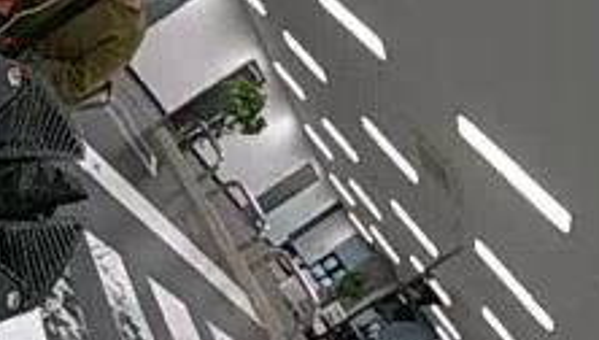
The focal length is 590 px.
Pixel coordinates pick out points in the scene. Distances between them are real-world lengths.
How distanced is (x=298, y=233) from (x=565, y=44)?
18.789ft

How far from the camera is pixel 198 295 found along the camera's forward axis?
4898 millimetres

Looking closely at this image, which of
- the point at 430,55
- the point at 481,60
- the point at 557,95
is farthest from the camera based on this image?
the point at 430,55

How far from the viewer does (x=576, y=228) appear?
4397 mm

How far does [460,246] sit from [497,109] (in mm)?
3143

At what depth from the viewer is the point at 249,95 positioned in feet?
26.525

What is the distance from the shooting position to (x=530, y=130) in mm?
4148

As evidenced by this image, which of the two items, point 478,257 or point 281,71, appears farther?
point 281,71

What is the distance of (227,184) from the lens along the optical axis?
330.79 inches

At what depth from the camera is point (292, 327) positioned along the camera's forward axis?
7.291 metres

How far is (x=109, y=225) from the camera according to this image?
150.77 inches

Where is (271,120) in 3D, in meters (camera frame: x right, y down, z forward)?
(-0.413, -0.698, 8.289)

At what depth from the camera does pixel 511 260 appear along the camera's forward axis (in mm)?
6073

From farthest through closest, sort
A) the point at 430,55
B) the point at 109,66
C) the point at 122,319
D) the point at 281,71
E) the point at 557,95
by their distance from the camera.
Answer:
the point at 281,71 → the point at 430,55 → the point at 557,95 → the point at 122,319 → the point at 109,66

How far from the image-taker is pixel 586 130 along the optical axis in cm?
354.7

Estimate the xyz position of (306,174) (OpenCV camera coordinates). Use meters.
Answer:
(0.082, 0.065, 8.509)

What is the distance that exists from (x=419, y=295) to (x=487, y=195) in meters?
1.830

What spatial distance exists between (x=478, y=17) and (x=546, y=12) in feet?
2.234

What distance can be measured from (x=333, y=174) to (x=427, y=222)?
5.295ft

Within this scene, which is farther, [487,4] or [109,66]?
[487,4]

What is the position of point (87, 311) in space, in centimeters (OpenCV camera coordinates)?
(-99.1, 66.3, 266.6)

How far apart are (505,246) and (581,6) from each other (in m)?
3.502

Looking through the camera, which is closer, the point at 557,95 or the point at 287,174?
the point at 557,95
